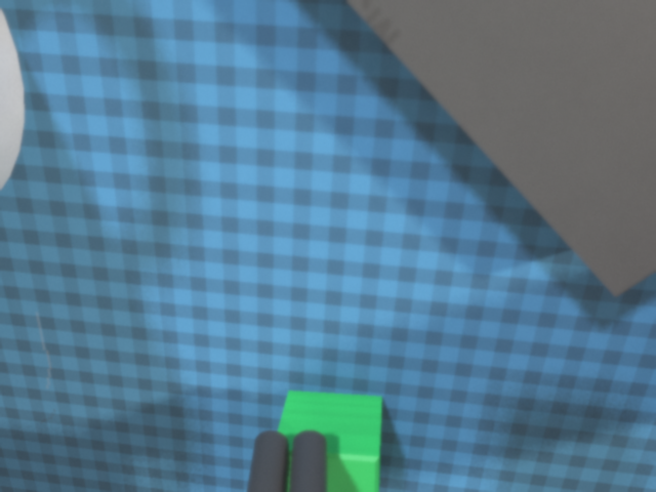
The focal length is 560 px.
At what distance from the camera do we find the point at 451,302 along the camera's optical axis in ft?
0.444

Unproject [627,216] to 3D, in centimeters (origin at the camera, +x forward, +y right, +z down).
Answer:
(9.8, 5.2, -0.5)

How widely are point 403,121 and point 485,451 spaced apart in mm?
93

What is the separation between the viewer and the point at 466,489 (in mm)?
160

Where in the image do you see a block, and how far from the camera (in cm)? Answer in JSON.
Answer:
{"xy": [342, 434], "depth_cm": 13.7}

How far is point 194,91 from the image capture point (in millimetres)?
121

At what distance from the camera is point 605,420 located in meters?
0.145

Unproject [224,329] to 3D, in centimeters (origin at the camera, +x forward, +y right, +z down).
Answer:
(14.7, -2.7, 2.2)

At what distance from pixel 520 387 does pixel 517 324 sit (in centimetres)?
1.9

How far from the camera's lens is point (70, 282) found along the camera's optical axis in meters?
0.146

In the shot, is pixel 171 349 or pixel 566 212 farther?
pixel 171 349

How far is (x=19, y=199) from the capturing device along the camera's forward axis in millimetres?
137

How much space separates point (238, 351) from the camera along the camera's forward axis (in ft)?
0.489

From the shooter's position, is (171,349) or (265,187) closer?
(265,187)

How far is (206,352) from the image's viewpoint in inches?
5.92

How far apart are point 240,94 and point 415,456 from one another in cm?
10.7

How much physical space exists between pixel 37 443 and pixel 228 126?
0.120 metres
